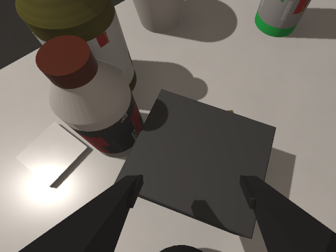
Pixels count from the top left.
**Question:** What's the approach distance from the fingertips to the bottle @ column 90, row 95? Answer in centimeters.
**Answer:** The along-axis distance from the fingertips to the bottle @ column 90, row 95 works out to 3.9 centimeters.

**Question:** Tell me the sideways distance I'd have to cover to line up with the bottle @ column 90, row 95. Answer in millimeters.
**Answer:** Centering the tool tip on the bottle @ column 90, row 95 calls for a sideways translation of 65 millimeters left.

